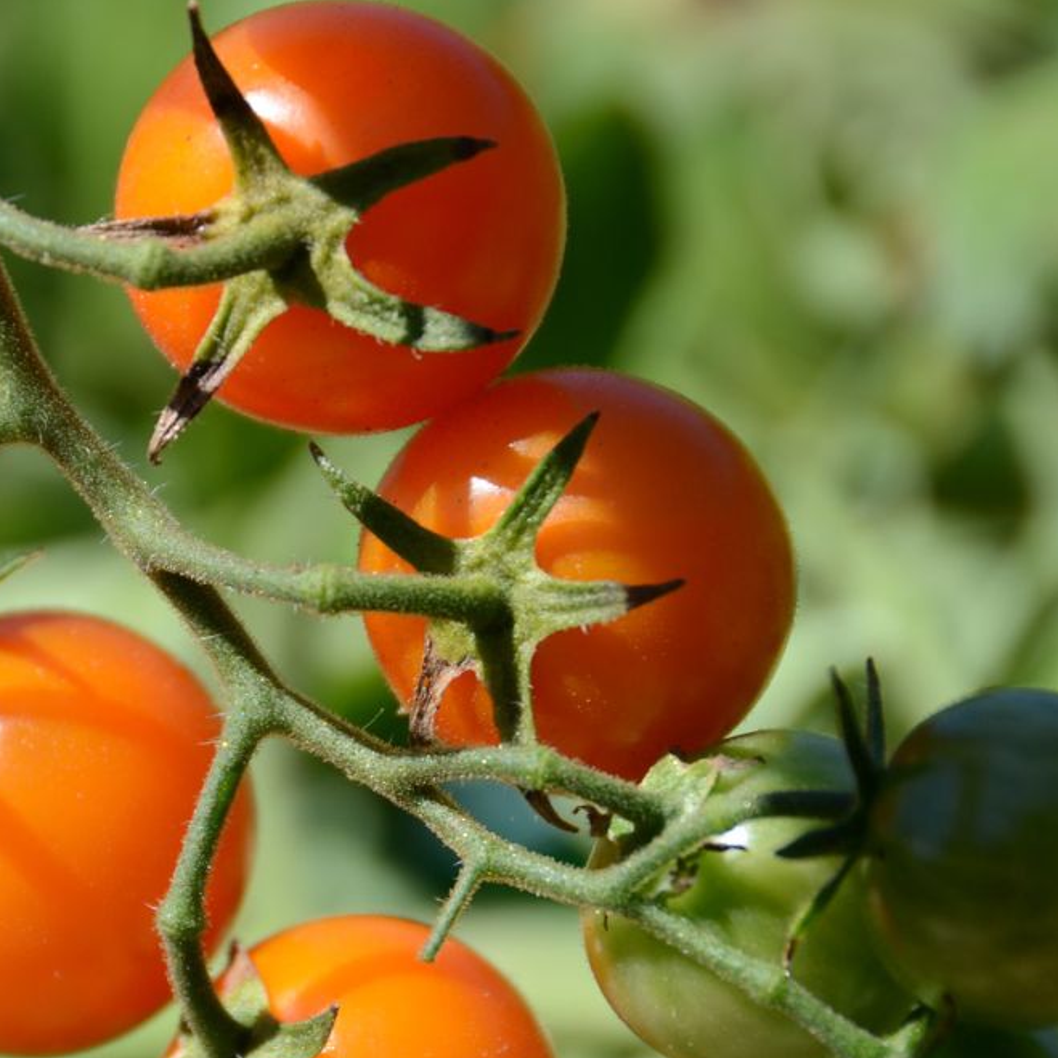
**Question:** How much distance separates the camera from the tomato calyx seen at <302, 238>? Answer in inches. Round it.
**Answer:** 8 inches from the camera.

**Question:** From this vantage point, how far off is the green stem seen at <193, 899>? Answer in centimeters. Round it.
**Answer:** Depth: 20 centimeters.

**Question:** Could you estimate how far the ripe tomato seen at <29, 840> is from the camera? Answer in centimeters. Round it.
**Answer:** I'd say 21 centimeters.

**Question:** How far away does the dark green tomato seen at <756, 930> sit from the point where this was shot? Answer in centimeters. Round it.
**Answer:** About 19 centimeters from the camera.

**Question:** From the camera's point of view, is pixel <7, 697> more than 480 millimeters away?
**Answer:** No

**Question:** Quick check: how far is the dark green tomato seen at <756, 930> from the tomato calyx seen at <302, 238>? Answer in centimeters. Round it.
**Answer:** My estimate is 5 centimeters.

